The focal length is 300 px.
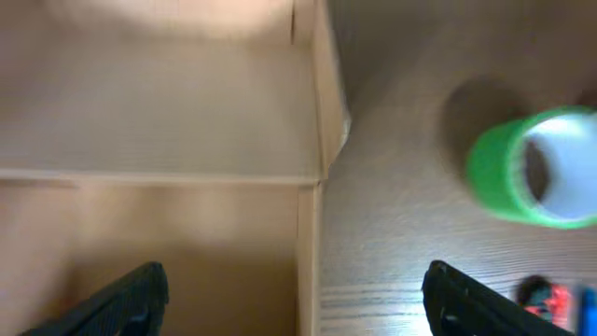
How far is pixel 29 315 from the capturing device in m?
0.24

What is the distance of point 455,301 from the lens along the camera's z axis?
0.08 metres

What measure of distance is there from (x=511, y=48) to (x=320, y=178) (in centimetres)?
24.9

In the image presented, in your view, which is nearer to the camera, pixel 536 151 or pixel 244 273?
pixel 244 273

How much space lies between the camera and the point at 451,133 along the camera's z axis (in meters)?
0.27

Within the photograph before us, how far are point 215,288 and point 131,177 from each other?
0.13 meters

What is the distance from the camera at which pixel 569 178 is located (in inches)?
10.31

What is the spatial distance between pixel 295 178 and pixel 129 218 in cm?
16.6

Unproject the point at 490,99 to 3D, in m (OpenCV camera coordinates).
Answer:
(0.176, -0.064, 0.277)

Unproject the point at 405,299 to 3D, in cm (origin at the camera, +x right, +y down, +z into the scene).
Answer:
(9.2, 11.3, 26.2)

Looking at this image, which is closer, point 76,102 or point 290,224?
point 76,102

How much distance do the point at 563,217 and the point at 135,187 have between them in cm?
33.8

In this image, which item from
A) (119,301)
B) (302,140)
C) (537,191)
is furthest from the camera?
(537,191)

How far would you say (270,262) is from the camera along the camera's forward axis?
25.6cm

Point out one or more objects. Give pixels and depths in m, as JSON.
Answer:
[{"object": "green tape roll", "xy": [490, 177], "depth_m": 0.246}, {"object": "wooden table", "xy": [392, 232], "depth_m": 0.265}, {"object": "cardboard box", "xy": [168, 103], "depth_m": 0.190}]

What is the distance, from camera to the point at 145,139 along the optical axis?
173 mm

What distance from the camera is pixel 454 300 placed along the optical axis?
0.255ft

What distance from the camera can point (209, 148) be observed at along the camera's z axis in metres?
0.17
